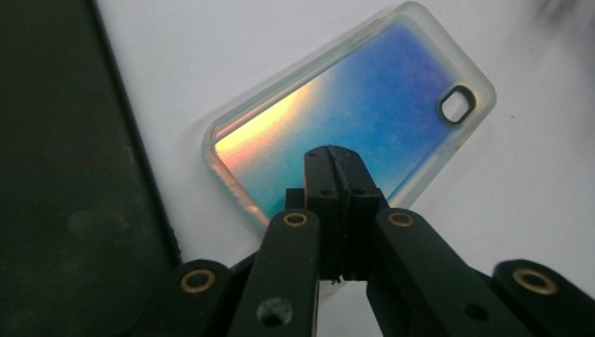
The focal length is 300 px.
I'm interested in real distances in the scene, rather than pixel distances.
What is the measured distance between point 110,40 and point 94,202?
6.3 centimetres

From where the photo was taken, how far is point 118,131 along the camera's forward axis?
9.6 cm

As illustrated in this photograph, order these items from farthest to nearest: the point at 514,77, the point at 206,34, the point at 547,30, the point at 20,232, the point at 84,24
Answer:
1. the point at 547,30
2. the point at 514,77
3. the point at 206,34
4. the point at 84,24
5. the point at 20,232

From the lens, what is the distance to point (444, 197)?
0.478 feet

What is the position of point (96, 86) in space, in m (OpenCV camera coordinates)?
(-0.064, -0.026, 0.097)

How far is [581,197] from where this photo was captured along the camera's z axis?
7.21 inches

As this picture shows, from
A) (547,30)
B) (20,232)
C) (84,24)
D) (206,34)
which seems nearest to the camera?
(20,232)

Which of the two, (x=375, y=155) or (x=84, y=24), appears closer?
(x=84, y=24)

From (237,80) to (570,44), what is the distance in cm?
25.8

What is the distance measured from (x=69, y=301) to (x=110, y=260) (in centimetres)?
1.3

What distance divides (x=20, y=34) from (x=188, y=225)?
0.078 metres

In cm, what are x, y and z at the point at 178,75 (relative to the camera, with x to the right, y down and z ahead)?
(-4.5, -3.6, 11.6)

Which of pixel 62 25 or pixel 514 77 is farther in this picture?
pixel 514 77

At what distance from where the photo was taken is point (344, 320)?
0.371 feet

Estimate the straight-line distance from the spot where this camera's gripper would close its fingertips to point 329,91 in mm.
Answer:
49

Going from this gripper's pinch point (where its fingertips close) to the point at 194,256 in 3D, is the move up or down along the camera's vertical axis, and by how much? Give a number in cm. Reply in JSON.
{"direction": "down", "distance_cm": 2.3}

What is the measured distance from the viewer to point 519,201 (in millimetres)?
163

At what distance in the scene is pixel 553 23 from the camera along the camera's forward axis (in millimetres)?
226

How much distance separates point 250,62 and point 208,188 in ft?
0.188

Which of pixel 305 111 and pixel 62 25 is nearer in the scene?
pixel 62 25

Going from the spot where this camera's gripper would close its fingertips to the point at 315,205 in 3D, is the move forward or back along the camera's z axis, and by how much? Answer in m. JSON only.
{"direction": "back", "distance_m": 0.032}

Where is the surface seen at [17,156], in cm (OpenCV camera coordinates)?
(-7.8, -0.3, 8.5)

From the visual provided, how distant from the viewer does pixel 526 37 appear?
210mm

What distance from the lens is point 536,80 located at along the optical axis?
0.655ft

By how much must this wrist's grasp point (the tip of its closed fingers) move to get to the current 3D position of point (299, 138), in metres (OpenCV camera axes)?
(-0.009, -0.019, 0.015)

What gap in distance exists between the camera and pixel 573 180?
185mm

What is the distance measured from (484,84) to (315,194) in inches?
6.14
